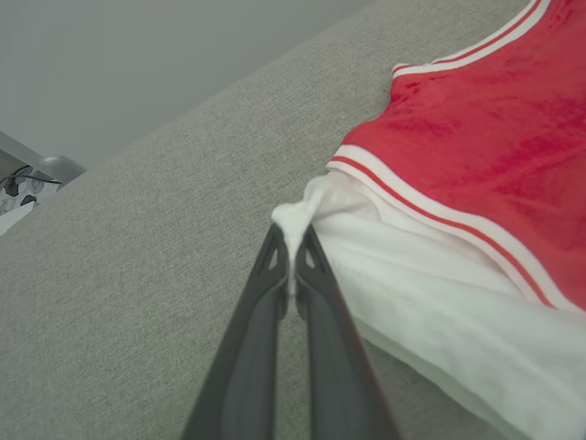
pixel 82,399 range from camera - 16 cm
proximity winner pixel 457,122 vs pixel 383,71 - pixel 457,122
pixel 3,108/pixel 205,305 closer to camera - pixel 205,305
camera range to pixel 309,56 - 24 cm
